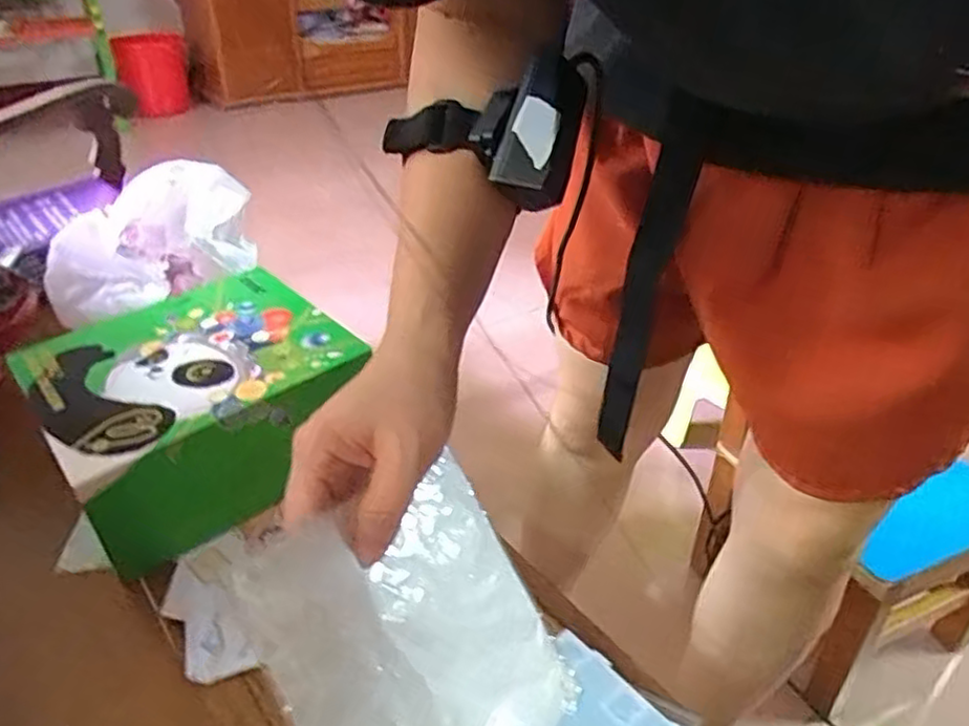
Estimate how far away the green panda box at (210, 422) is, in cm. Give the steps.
Edge pixels: (76, 496), (368, 346)
Actual span ≈ 33.8 cm
Span in the image = √((368 - 76)² + (496 - 346)²) = 328 px
Focal length ≈ 710 px
Distance = focal length · actual span / span in the image = 710 · 33.8 / 328 = 73.2 cm
